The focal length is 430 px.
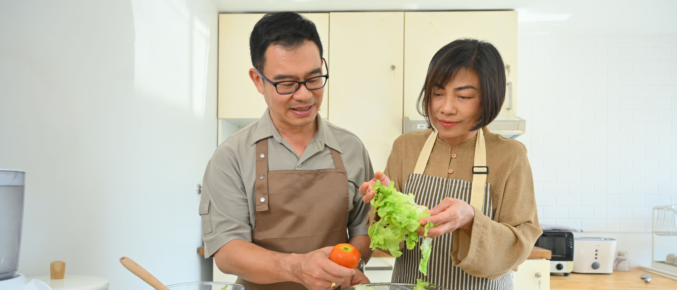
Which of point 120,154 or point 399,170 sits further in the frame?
point 120,154

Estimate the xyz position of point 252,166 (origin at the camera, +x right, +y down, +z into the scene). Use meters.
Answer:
(-0.29, 0.07, 1.43)

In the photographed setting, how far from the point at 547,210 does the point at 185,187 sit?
2.91m

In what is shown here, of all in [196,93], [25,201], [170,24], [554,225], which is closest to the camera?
[25,201]

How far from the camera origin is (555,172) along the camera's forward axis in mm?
3643

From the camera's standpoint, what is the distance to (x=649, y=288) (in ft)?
9.38

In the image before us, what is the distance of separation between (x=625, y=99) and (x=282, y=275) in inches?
143

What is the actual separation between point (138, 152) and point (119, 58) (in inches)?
17.2

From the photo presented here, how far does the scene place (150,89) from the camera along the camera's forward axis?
6.81ft

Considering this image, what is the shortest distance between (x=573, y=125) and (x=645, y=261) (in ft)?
4.20

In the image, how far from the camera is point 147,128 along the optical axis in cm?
205

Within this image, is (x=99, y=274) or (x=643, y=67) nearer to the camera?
(x=99, y=274)

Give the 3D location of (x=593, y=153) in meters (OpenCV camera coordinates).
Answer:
(2.17, 0.07, 3.63)

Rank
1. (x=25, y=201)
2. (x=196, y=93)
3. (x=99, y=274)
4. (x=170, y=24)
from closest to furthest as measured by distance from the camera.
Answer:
(x=25, y=201) < (x=99, y=274) < (x=170, y=24) < (x=196, y=93)

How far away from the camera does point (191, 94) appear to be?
106 inches

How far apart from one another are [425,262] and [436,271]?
0.99 feet

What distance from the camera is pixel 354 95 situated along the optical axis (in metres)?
3.25

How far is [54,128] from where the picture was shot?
143 cm

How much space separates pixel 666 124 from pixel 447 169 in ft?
10.9

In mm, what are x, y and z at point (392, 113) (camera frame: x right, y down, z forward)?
(409, -238, 3248)

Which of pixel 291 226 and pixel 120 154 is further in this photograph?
pixel 120 154

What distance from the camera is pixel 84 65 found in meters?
1.57

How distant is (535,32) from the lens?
3.66 metres
